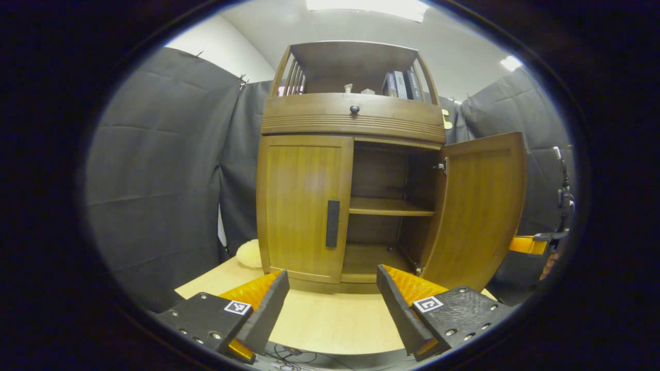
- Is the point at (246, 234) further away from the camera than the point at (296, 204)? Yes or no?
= yes
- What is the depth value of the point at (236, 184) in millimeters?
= 1012
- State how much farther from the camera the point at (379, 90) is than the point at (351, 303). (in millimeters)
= 244
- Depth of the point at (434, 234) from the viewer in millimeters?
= 423
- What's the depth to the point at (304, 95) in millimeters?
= 437
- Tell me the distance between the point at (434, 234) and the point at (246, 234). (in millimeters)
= 1131
